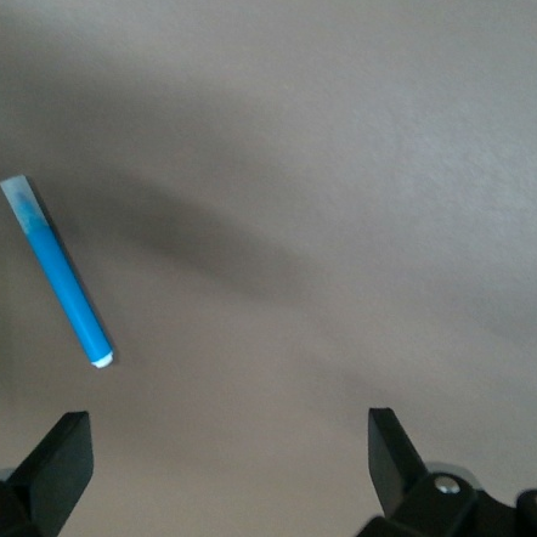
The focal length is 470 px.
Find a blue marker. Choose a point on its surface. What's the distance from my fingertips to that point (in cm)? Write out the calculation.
Where the fingertips would meet: at (230, 418), depth ≈ 16.4 cm
Blue marker: at (58, 288), depth ≈ 29.3 cm
Ahead = object depth - fingertip depth = 29.3 - 16.4 = 12.9 cm
Right of the fingertips ≈ -11.6 cm
Down from the fingertips ≈ -3.4 cm
Straight-line distance = √(ahead² + right² + down²) = √(12.9² + (-11.6)² + (-3.4)²) = 17.7 cm
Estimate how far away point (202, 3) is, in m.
0.261
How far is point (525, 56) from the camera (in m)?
0.256
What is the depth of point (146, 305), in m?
0.306
